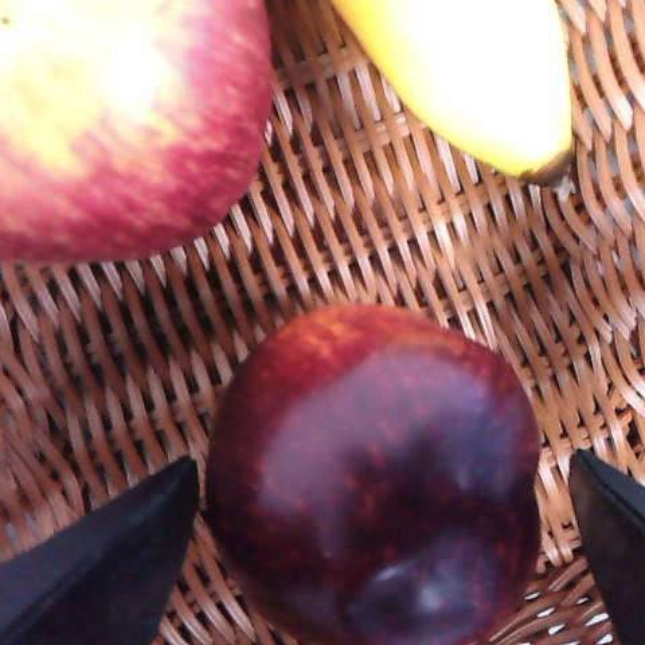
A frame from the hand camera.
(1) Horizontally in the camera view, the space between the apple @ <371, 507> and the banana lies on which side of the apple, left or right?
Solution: right
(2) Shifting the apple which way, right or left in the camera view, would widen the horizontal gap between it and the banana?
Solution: left
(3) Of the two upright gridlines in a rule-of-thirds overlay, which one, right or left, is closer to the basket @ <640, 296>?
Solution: right
